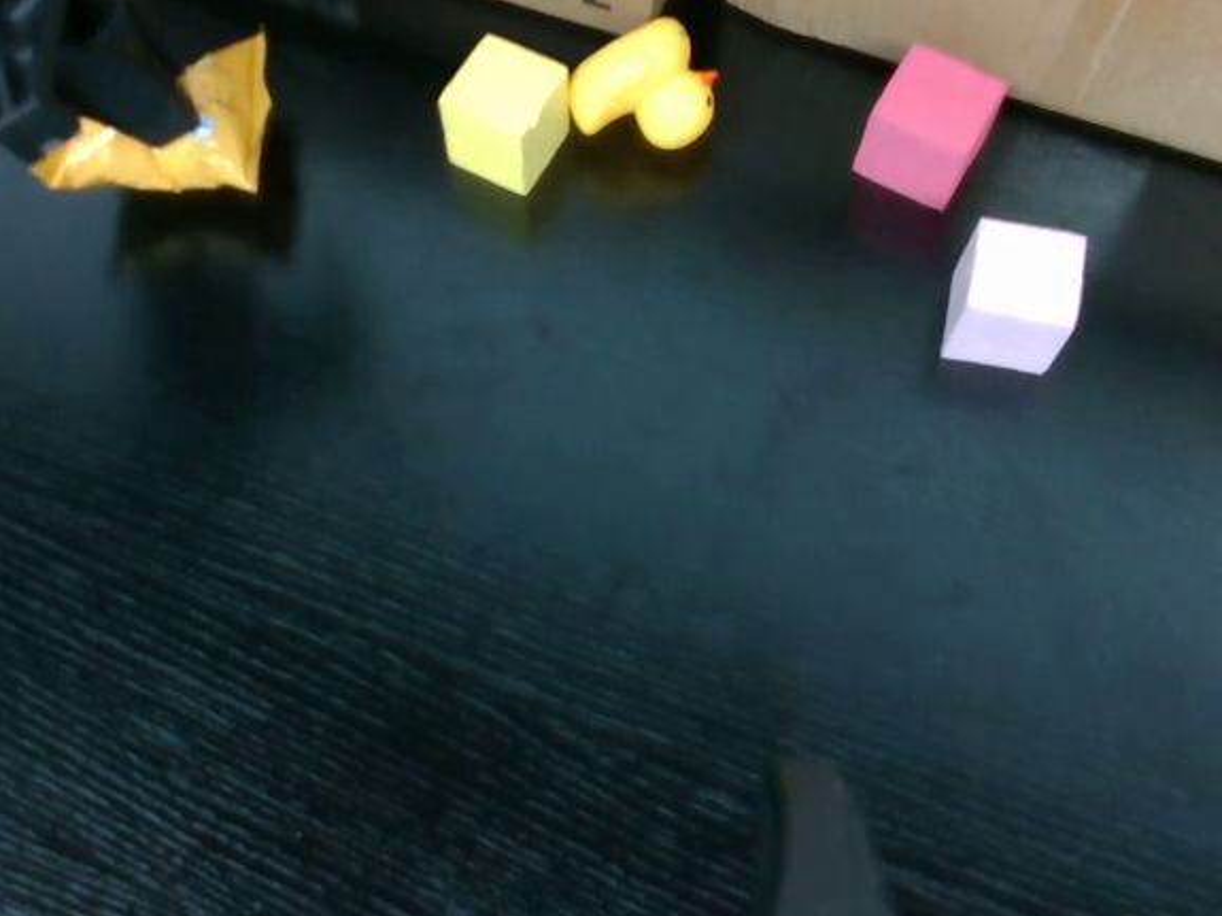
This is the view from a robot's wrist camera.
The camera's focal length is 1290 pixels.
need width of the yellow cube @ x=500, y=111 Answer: I'd put it at 0.051 meters.
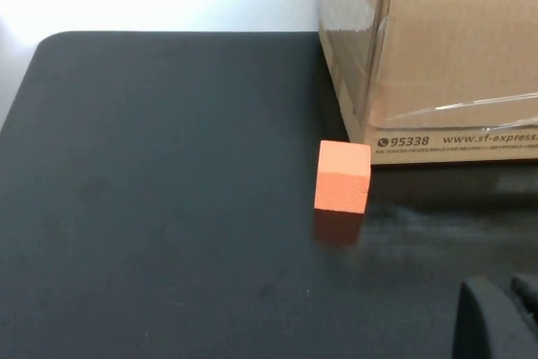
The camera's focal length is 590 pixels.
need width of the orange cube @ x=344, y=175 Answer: I'd put it at 0.036 meters.
